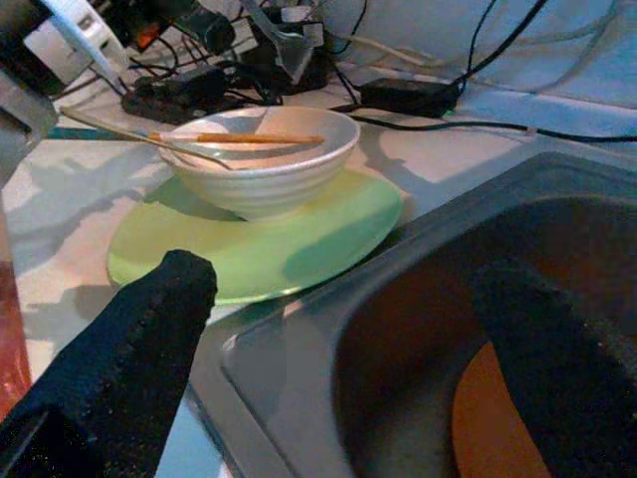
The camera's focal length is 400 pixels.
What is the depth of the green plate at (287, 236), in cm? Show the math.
True size ≈ 20.9 cm
Edge pixels: (110, 244), (387, 233)
Size in the image = √((387 − 110)² + (244 − 233)²) = 277 px
Distance = focal length × true size ÷ size in the image = 400 × 20.9 ÷ 277 = 30.2 cm
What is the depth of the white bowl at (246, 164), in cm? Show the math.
True size ≈ 12.7 cm
Edge pixels: (175, 172), (350, 153)
Size in the image = √((350 − 175)² + (172 − 153)²) = 176 px
Distance = focal length × true size ÷ size in the image = 400 × 12.7 ÷ 176 = 28.9 cm
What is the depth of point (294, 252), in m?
0.293
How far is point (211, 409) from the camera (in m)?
0.191
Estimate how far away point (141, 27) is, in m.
0.256
